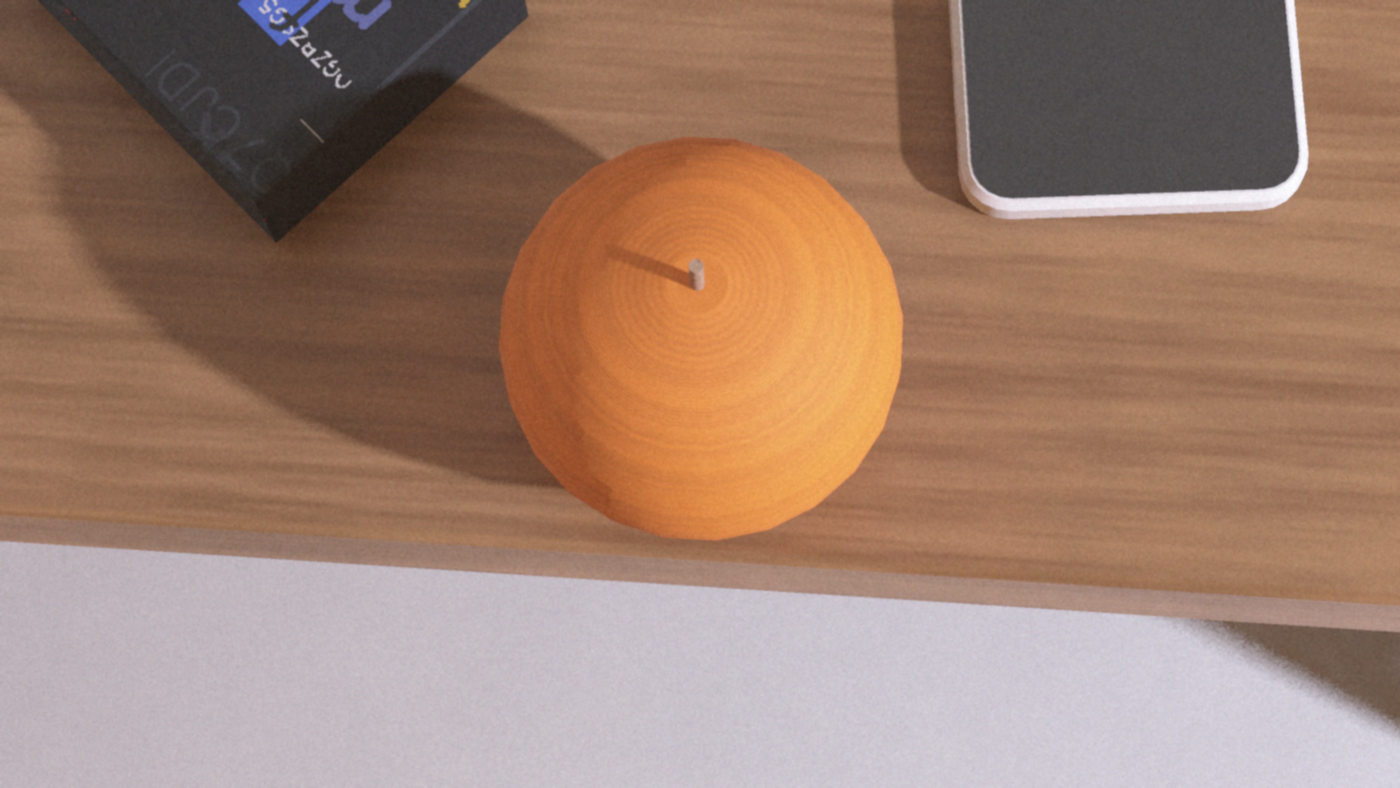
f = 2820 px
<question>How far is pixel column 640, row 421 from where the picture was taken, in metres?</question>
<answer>0.486 meters</answer>
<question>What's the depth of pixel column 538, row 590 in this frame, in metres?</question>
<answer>1.255 meters</answer>
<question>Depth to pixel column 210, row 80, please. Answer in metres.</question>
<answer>0.541 meters</answer>
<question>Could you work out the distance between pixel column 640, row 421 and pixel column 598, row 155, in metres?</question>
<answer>0.094 meters</answer>
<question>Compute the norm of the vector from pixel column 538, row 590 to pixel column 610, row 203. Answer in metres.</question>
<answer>0.772 meters</answer>
